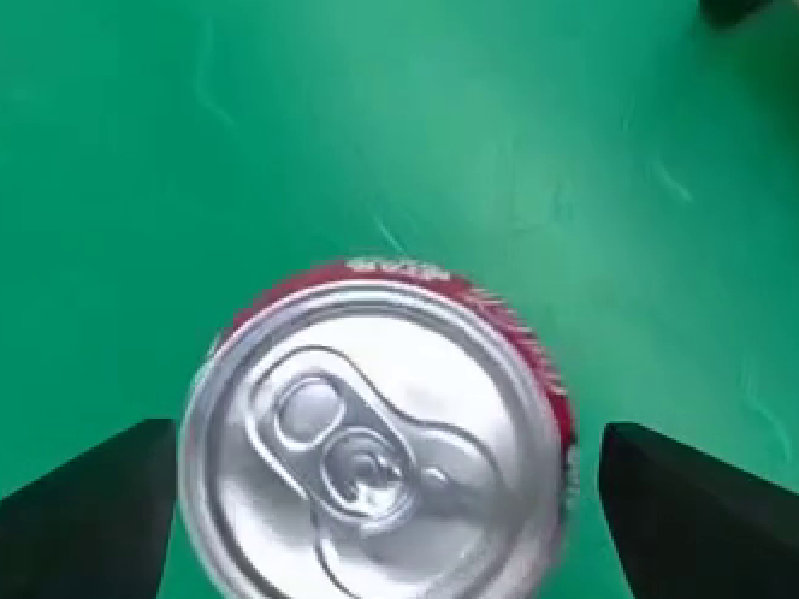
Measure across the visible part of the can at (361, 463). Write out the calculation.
True span ≈ 4.7 cm
Edges: (179, 463), (573, 463)
Span in pixels = 573 - 179 = 394 px
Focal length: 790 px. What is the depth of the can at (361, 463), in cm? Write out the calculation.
Distance = focal length · true span / span in pixels = 790 · 4.7 / 394 = 9.4 cm
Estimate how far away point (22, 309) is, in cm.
26.9
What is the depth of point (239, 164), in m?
0.261
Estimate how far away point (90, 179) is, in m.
0.270
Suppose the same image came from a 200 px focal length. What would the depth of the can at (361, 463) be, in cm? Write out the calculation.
Distance = focal length · true span / span in pixels = 200 · 4.7 / 394 = 2.4 cm
